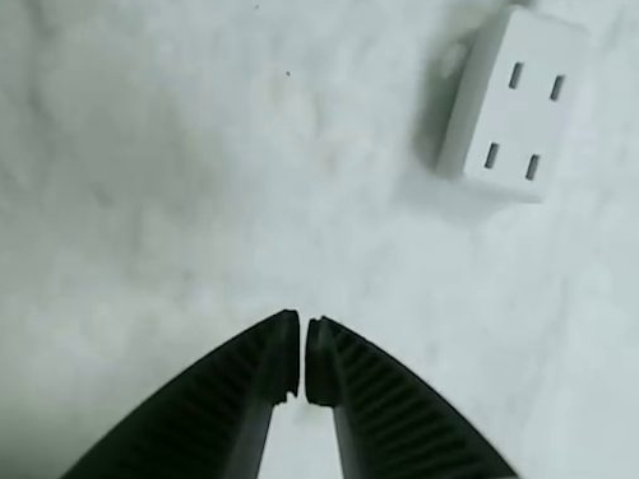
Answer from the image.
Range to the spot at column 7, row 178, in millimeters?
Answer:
Approx. 173 millimeters.
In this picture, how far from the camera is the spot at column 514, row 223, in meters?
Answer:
Approx. 0.180 meters.
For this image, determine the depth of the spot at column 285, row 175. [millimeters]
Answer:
Approx. 176 millimeters.
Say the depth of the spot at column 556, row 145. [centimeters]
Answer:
Approx. 15.7 centimeters.
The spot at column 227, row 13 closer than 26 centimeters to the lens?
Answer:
Yes.
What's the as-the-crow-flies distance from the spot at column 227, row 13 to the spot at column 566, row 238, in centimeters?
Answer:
Approx. 12.5 centimeters.
